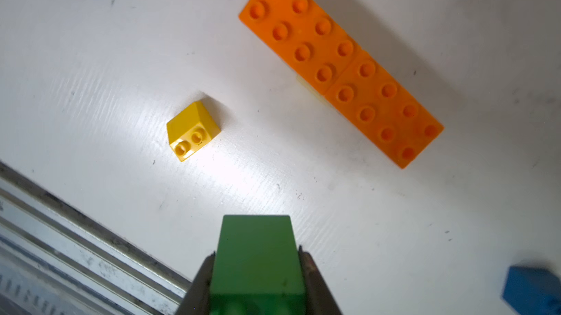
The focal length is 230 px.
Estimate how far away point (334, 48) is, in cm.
12.9
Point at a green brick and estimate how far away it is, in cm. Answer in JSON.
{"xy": [256, 249], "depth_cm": 9.2}
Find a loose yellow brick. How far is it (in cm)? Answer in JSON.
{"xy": [193, 130], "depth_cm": 17.3}
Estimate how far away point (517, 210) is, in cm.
19.8
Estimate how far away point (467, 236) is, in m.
0.205
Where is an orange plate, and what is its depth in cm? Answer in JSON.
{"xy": [339, 63], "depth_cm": 13.1}
